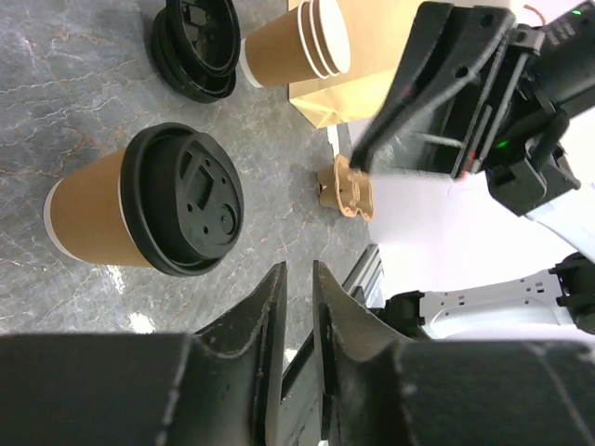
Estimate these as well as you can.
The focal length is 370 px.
How much farther into the scene does the spot at [311, 240] lie than the spot at [566, 184]? No need to be exact. Reply in plain English.

Roughly 26cm farther from the camera.

How much farther into the scene does the spot at [549, 180] lie than the spot at [90, 196]? No need to be exact. Reply in plain English.

Roughly 13cm farther from the camera.

How far is the spot at [151, 101] from where the picture was taken? No need to be exact. Reply in plain English.

I'd estimate 31cm.

I'd like to know the distance between the spot at [311, 240] and the spot at [566, 184]. No need to be exact. Reply in plain English.

Approximately 35cm.

How far does the spot at [191, 82] lie from the point of view of this shot? No need to be exact. Reply in plain English.

32cm or so.

How far off is the spot at [191, 82] from the spot at [151, 101]? No need to be exact. Reply in plain English.

About 4cm apart.

